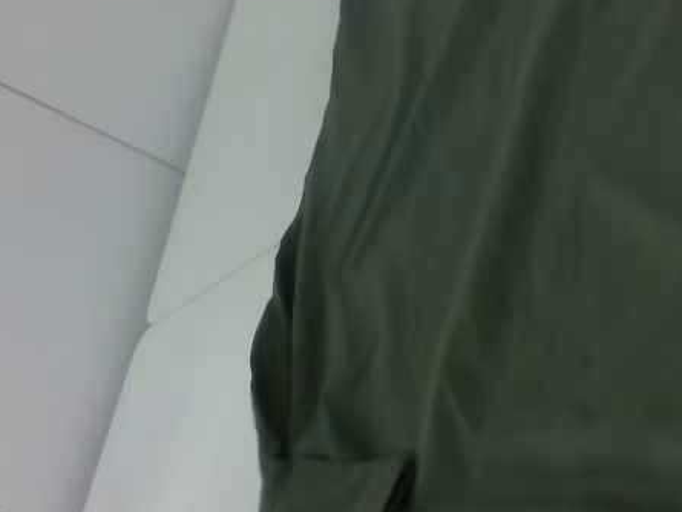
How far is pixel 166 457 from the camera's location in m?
0.714

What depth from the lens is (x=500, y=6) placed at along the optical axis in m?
0.528

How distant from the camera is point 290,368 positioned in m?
0.558

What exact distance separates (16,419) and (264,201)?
1.131 feet

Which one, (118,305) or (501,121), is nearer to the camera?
(501,121)

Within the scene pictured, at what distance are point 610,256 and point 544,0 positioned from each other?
182 millimetres

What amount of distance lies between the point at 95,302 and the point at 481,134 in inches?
22.77

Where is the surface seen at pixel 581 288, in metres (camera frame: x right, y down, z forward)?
(0.094, 0.013, 0.370)

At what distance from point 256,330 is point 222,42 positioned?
2.018ft

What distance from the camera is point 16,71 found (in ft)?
3.174

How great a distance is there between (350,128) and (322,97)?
0.315 ft

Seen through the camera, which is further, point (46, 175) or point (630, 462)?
point (46, 175)

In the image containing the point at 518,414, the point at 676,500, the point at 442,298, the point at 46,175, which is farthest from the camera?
the point at 46,175

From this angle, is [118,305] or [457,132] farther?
[118,305]

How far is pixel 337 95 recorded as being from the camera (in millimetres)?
681

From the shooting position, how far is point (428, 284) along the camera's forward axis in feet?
1.548

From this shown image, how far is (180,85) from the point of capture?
1081 mm

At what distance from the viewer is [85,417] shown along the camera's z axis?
0.915 m

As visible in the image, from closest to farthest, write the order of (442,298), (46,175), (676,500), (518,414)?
(676,500), (518,414), (442,298), (46,175)

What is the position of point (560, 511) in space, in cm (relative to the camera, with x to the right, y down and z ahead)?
(7.6, 8.9, 32.9)

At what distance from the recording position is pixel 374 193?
1.863 ft

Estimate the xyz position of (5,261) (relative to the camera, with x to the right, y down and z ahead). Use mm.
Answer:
(-332, 5, 910)

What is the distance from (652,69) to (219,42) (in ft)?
2.634
